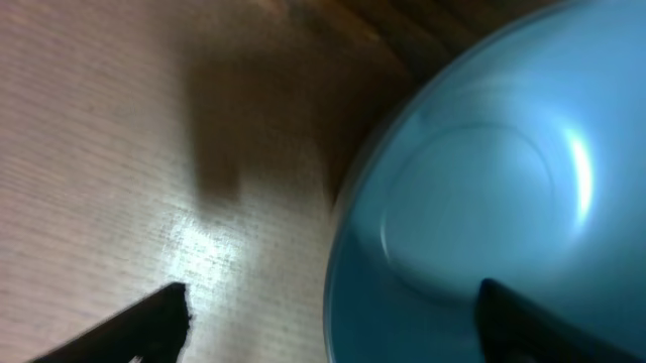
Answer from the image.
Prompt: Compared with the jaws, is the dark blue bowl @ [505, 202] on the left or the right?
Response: right

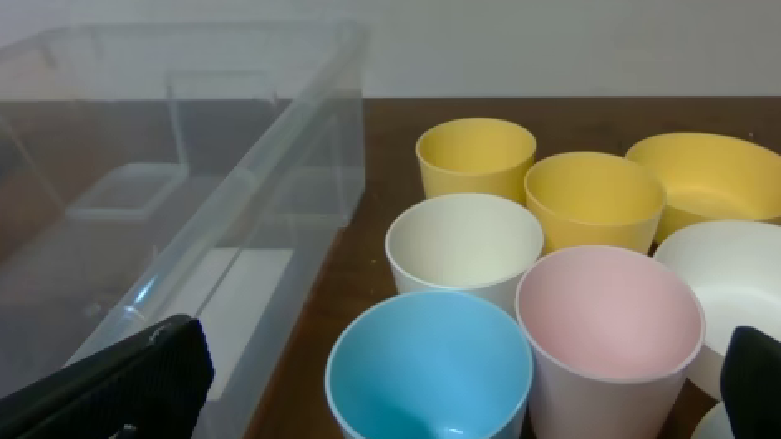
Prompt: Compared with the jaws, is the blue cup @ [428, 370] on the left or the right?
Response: left

